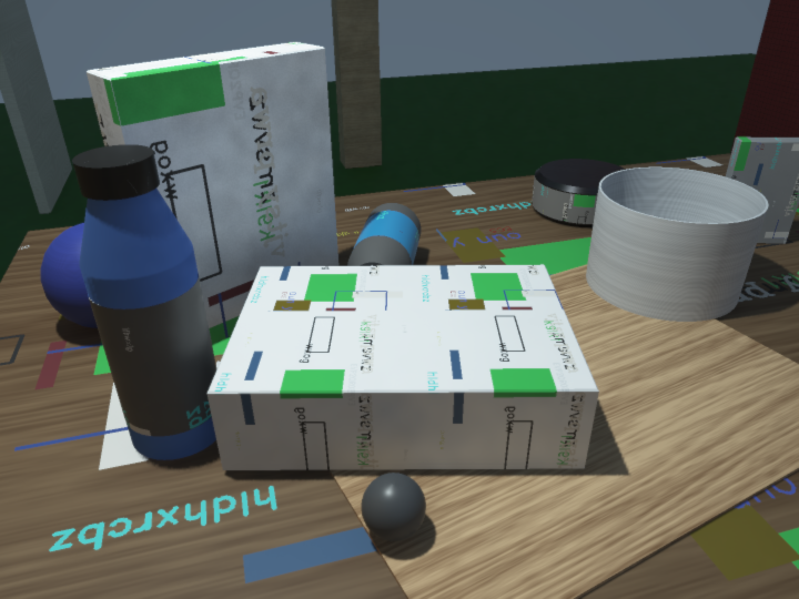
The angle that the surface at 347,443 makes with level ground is 90 deg.
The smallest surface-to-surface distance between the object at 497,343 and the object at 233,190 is 1.5 cm.
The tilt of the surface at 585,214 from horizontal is 90 deg.
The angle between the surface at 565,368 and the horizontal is 0 deg.
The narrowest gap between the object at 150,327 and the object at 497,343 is 0.7 cm.
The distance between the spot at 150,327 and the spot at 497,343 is 15.5 cm.
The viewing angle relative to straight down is 60 deg.
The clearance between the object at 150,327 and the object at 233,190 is 3.7 cm.
